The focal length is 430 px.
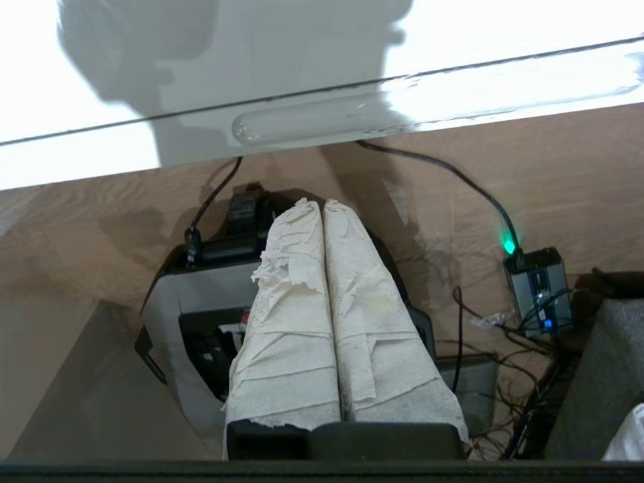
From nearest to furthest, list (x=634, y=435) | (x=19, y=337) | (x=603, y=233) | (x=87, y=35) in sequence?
(x=87, y=35) → (x=634, y=435) → (x=603, y=233) → (x=19, y=337)

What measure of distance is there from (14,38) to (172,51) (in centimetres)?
4.9

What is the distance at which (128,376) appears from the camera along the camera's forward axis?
115.4 cm

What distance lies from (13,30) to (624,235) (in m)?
1.034

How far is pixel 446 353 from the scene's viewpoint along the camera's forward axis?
3.619 ft

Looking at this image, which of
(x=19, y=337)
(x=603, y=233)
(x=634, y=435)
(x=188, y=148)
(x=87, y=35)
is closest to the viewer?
(x=87, y=35)

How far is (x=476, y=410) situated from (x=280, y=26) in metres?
1.255

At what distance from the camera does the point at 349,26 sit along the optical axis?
0.141 m

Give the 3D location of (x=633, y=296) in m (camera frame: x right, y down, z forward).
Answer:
(0.625, 0.112, 0.929)

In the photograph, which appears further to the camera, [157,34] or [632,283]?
[632,283]

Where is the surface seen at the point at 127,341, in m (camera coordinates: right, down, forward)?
(-0.549, 0.282, 1.171)

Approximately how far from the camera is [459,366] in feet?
3.617

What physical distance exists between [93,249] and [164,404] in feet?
1.818

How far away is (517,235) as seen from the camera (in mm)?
909

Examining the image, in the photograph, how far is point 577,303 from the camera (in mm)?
975

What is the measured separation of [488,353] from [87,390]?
984 millimetres

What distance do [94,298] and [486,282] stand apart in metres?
0.975

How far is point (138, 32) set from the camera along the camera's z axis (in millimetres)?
130

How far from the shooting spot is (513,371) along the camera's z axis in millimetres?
1124

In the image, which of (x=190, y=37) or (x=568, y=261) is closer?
(x=190, y=37)

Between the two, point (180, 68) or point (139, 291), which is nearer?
point (180, 68)

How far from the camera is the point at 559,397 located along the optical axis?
1.116m

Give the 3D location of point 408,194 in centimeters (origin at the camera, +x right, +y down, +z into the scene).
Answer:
(16.3, -9.0, 86.0)
